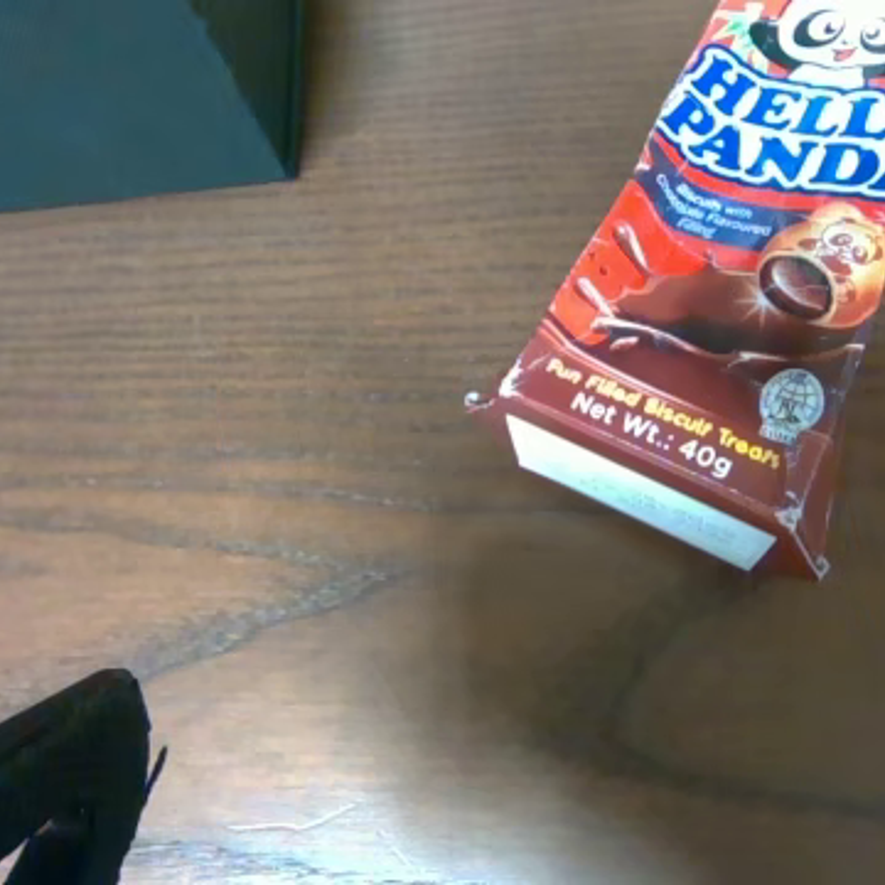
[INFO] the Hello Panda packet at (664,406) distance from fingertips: 6.6cm
